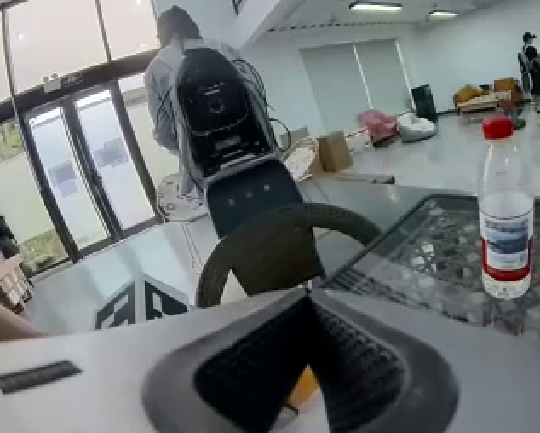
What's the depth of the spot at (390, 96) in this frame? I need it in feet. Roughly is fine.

18

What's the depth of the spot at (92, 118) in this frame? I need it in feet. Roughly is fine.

11

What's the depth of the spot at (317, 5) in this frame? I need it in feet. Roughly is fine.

10

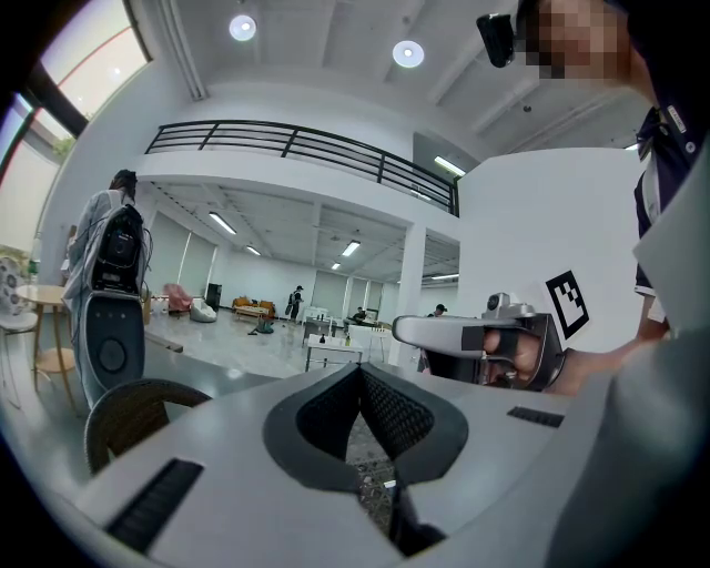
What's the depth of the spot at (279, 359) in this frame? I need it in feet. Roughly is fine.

9

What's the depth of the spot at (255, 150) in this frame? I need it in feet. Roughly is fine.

6

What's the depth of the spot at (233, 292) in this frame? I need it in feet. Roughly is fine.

17

